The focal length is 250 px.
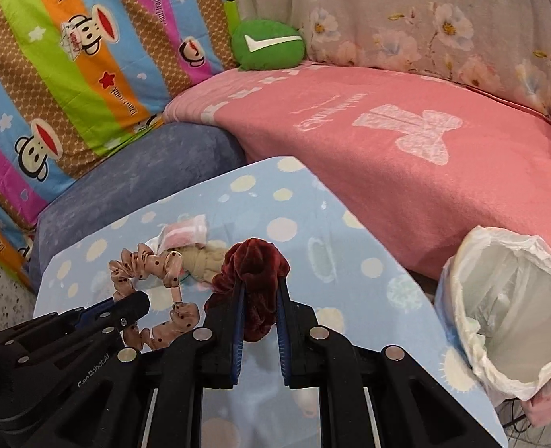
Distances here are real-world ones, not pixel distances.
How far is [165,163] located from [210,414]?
643 mm

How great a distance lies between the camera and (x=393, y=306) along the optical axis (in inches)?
9.84

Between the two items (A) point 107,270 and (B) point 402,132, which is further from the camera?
(B) point 402,132

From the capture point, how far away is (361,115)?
19.71 inches

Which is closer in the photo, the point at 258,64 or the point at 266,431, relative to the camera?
the point at 266,431

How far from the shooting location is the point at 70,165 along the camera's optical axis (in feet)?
2.176

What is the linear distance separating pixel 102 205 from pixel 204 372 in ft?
2.150

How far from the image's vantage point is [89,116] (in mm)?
637

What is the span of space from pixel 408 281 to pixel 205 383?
27.5 cm

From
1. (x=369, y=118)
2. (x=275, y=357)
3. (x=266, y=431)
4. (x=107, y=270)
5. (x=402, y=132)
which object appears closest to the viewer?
(x=266, y=431)

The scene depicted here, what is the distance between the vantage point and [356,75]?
0.770 m

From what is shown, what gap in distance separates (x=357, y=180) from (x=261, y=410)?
40.7 cm

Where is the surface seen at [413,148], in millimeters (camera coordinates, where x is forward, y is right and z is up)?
(381, 252, 136)

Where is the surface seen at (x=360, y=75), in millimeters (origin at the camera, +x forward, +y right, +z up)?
(764, 326, 551)

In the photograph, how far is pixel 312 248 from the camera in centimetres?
33.0

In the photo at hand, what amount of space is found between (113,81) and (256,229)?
821 millimetres

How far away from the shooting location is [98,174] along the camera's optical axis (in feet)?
2.367

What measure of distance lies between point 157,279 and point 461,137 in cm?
63.7

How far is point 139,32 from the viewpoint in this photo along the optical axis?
61.3cm

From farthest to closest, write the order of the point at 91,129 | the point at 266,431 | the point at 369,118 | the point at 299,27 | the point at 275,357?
the point at 299,27, the point at 91,129, the point at 369,118, the point at 275,357, the point at 266,431

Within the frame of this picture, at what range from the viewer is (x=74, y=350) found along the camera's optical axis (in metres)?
0.067

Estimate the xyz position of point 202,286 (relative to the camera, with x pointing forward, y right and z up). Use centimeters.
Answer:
(31.2, -9.7, -8.4)

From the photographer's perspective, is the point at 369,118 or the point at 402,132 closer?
the point at 402,132
